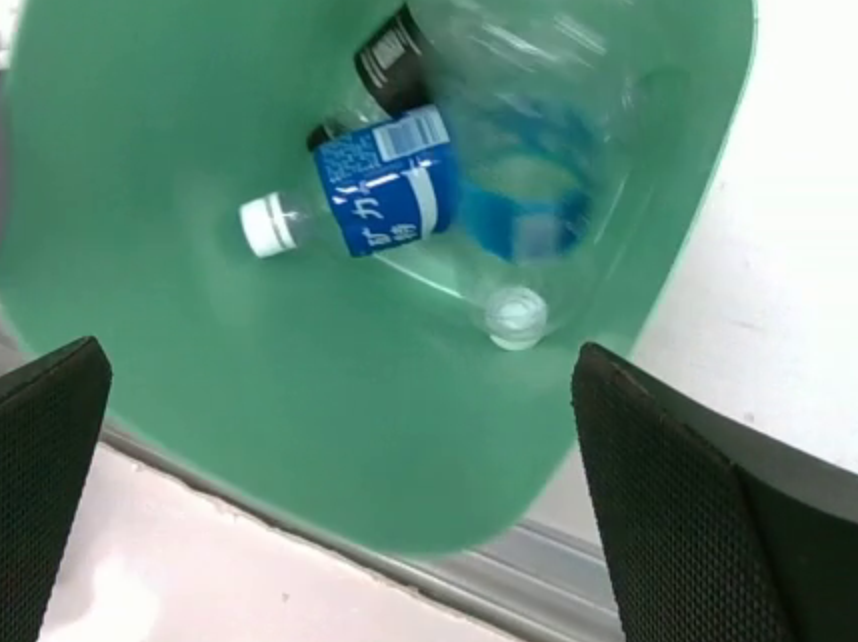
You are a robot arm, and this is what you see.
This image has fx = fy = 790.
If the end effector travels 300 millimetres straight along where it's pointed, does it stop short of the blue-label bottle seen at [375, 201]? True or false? False
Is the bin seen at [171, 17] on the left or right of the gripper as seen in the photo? Left, that's it.
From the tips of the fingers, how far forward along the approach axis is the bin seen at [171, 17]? Close to 0.188 metres.
